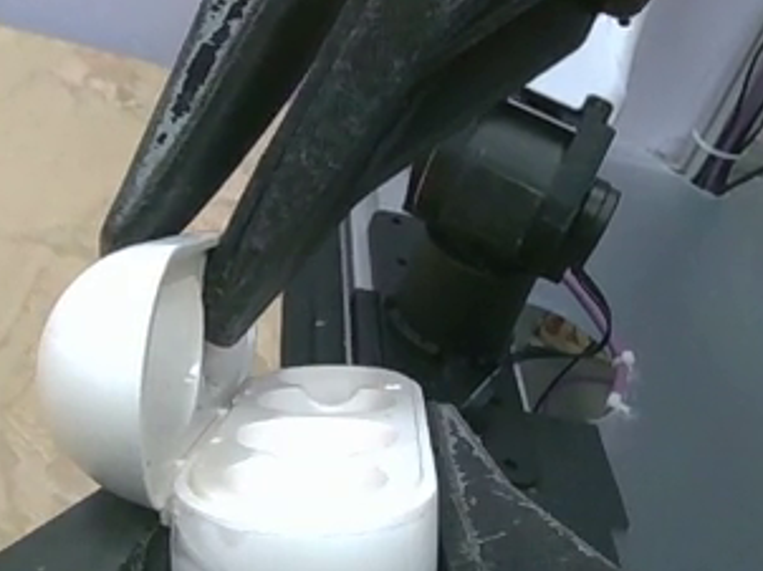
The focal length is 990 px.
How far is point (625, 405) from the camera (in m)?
0.521
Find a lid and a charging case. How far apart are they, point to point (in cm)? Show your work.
Lid: pixel (130, 395), depth: about 9.6 cm
Charging case: pixel (294, 476), depth: about 10.1 cm
Gap across the image: about 1.8 cm
Depth gap = 10.1 - 9.6 = 0.5 cm
Distance = sqrt(gap across the image^2 + depth gap^2) = sqrt(1.8^2 + 0.5^2) = 1.9 cm
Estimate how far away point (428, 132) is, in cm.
13.6
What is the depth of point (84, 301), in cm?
10.0
